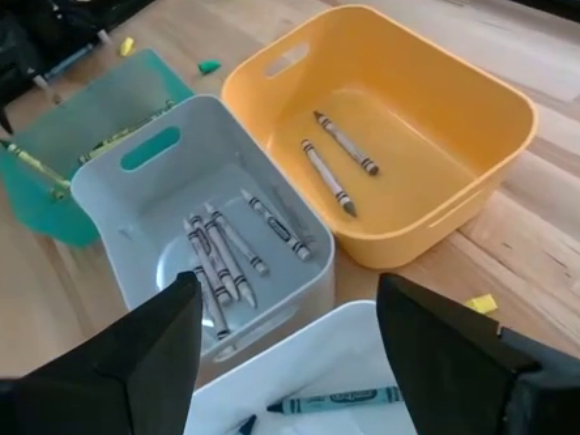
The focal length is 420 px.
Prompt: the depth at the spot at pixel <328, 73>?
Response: 39.6 centimeters

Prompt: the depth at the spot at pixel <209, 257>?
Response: 34.4 centimeters

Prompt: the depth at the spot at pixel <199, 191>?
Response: 38.5 centimeters

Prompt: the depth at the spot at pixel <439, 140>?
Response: 35.3 centimeters

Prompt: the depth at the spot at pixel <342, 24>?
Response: 36.4 centimeters

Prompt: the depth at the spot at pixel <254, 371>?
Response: 22.9 centimeters

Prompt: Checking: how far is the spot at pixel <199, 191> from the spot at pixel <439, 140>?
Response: 21.0 centimeters

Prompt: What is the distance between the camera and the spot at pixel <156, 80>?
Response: 43.8 centimeters

